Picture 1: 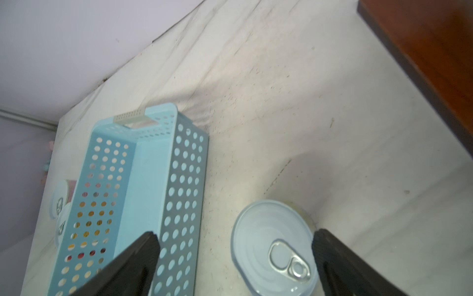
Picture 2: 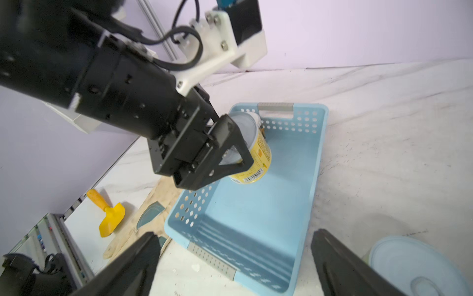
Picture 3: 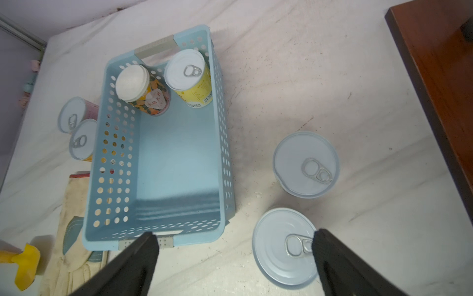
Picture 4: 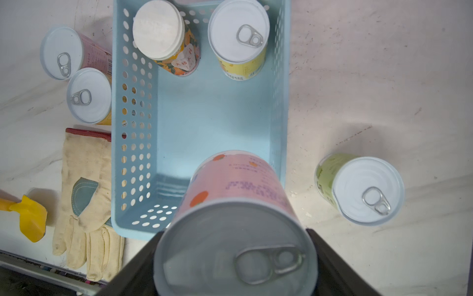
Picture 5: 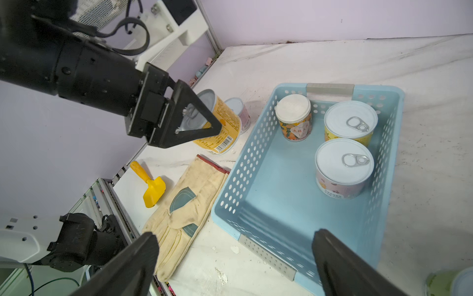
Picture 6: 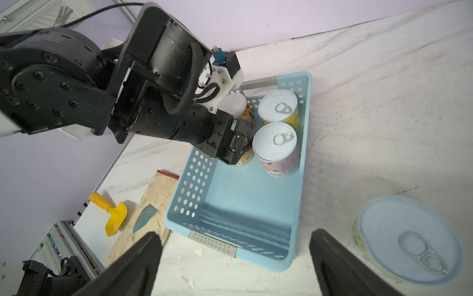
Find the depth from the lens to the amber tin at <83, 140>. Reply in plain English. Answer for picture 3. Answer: Depth: 0.312 metres.
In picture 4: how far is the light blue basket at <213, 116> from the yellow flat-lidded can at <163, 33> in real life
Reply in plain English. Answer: It's about 0.119 metres.
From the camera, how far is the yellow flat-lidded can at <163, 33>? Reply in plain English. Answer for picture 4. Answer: That's 0.202 metres.
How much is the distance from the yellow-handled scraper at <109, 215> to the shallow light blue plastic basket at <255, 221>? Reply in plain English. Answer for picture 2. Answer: They're about 0.394 metres apart.
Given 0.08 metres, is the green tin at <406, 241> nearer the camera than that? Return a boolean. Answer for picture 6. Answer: false
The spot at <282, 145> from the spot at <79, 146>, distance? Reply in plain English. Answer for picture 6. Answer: The distance is about 0.698 metres.
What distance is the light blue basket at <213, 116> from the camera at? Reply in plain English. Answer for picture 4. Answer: I'd say 0.272 metres.
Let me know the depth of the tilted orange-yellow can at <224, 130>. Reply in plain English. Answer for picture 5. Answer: Depth: 0.245 metres.
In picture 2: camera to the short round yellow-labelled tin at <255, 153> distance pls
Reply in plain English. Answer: That's 0.200 metres.
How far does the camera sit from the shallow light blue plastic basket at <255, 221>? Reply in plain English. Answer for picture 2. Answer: The shallow light blue plastic basket at <255, 221> sits about 0.309 metres away.
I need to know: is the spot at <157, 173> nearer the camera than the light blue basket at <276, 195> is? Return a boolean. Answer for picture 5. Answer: false
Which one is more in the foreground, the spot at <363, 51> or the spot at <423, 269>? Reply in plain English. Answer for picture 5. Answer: The spot at <423, 269> is closest.
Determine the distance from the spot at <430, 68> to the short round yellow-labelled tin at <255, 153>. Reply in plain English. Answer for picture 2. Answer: Approximately 0.485 metres.
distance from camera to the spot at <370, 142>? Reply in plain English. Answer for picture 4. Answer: I'd say 0.244 metres.
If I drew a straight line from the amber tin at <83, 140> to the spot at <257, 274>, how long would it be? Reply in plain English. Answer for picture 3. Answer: The distance is about 0.373 metres.
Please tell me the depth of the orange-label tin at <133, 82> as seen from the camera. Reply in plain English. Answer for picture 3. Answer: It's roughly 0.287 metres from the lens.
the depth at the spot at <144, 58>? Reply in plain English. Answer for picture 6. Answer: Around 0.151 metres.
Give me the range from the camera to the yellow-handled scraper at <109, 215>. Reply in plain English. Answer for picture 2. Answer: Roughly 0.438 metres from the viewpoint.
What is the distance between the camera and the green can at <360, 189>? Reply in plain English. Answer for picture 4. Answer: The depth is 0.193 metres.
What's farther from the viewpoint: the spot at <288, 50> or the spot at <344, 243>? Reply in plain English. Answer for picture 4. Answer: That would be the spot at <344, 243>.
